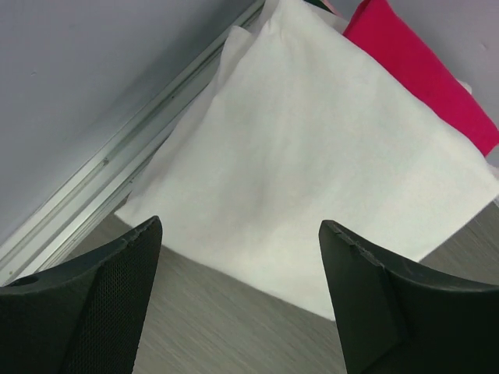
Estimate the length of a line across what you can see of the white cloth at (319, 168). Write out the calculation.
True size ≈ 21.3 cm
Edges: (233, 276), (392, 78)
Size in pixels = √((392 - 233)² + (276 - 78)²) = 254 px
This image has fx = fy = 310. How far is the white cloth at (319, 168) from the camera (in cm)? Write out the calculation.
Distance from the camera = focal length × true size / size in pixels = 310 × 21.3 / 254 = 26.0 cm
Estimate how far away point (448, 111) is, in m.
0.293
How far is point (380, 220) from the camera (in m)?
0.266
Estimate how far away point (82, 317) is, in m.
0.077
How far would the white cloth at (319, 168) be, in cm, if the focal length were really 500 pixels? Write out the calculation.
Distance from the camera = focal length × true size / size in pixels = 500 × 21.3 / 254 = 41.9 cm
